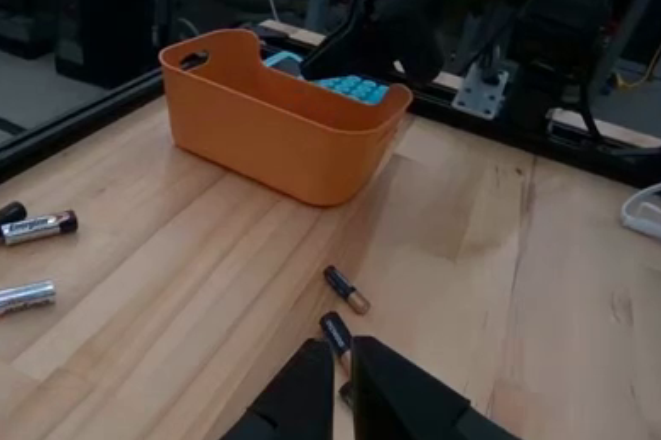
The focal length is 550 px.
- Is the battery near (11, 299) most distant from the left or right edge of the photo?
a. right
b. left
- a
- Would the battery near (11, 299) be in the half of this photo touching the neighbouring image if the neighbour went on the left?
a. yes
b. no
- a
